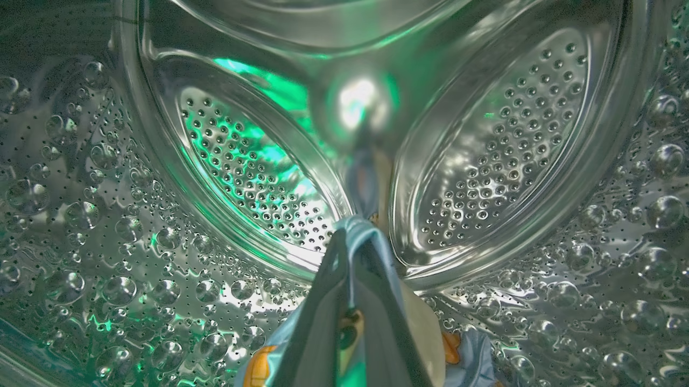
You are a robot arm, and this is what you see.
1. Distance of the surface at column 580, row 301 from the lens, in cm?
~18.2 centimetres
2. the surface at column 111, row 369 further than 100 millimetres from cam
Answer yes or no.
yes
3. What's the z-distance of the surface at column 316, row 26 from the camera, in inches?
~7.8 inches
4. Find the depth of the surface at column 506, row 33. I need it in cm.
~19.1 centimetres
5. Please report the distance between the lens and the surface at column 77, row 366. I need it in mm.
~160 millimetres
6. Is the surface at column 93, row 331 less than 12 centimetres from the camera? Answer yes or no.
no
